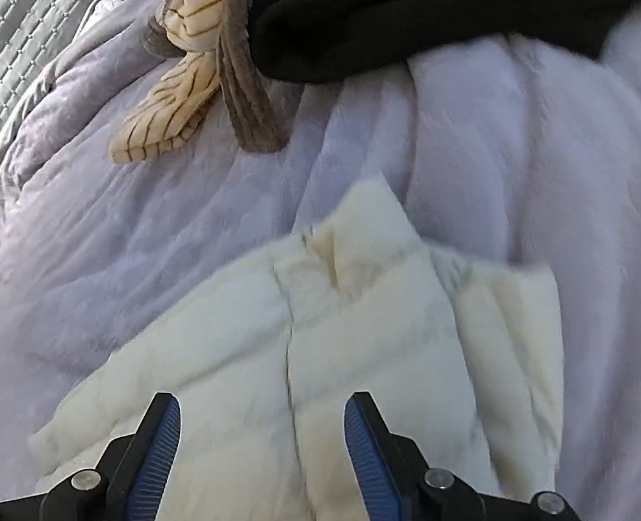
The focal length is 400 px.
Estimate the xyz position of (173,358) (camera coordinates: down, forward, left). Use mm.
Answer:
(56, 214, 85)

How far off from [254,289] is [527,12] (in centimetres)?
25.9

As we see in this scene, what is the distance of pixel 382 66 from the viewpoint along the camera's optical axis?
0.270 m

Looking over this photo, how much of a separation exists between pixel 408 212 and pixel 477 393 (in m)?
0.120

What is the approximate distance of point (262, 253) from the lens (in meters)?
0.242

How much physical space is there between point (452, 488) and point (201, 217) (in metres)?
0.322

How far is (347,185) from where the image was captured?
26.1 cm

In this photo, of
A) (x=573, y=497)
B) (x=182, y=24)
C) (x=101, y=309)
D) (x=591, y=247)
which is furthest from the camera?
(x=101, y=309)

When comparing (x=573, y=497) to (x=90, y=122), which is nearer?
(x=573, y=497)

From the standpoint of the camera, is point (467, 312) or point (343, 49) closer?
point (467, 312)

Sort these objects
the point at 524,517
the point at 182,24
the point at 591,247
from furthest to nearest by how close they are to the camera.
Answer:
the point at 182,24, the point at 591,247, the point at 524,517

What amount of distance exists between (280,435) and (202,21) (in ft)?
1.015

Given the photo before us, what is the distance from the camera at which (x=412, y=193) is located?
0.755 ft

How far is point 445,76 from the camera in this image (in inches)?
9.09

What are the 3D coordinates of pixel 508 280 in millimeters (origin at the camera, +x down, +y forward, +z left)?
(7, 153, -79)

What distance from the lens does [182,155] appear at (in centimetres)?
42.2

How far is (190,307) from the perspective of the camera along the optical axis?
22.9cm

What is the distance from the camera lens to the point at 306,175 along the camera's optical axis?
295 mm

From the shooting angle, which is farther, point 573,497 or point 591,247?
point 591,247

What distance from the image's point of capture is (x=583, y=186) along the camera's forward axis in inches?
6.75

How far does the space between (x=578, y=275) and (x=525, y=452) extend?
0.088 metres

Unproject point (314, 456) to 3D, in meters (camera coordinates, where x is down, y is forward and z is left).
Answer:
(0.082, 0.153, 0.001)

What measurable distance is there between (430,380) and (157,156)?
0.417 metres
